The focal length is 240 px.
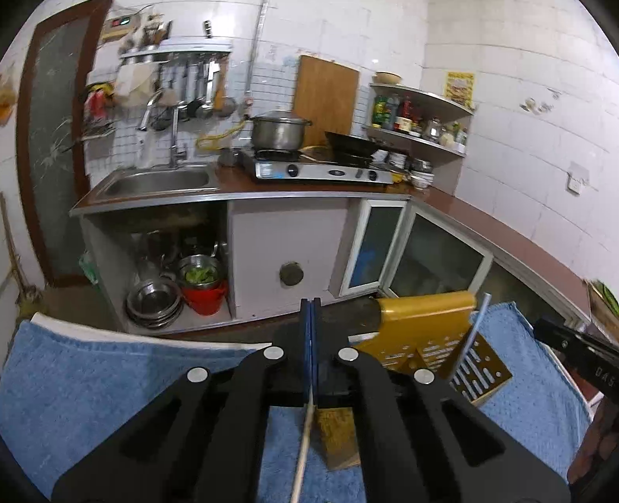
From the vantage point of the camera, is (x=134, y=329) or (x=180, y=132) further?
(x=180, y=132)

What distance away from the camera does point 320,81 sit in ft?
3.869

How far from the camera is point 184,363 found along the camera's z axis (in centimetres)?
24.5

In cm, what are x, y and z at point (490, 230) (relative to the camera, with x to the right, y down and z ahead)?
(88.3, -10.0, 93.6)

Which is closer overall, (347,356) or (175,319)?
(347,356)

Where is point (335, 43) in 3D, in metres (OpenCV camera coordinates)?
(0.162, -1.289, 1.081)

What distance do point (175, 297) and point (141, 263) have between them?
386 mm

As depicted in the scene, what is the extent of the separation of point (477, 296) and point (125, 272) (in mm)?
1694

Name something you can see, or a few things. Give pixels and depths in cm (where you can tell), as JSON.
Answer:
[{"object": "sink", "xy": [161, 183], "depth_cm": 81.5}, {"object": "stove", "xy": [321, 169], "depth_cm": 96.1}, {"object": "blue towel", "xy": [94, 373]}, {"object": "light blue stick", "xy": [472, 333], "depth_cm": 18.7}, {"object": "yellow slotted utensil holder", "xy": [432, 333], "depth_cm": 17.7}, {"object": "thin wooden chopstick", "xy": [304, 447], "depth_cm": 18.5}]

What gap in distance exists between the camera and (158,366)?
23.0 centimetres

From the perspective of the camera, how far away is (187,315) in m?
1.034

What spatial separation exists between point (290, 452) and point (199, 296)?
92.6 centimetres

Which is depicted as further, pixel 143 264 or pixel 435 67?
pixel 435 67

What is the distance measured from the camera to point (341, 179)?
1018 millimetres

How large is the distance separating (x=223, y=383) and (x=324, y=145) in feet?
4.907

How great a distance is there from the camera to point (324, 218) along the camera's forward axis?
1091 millimetres

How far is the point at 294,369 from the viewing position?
0.245 ft

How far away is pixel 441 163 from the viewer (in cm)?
148.1
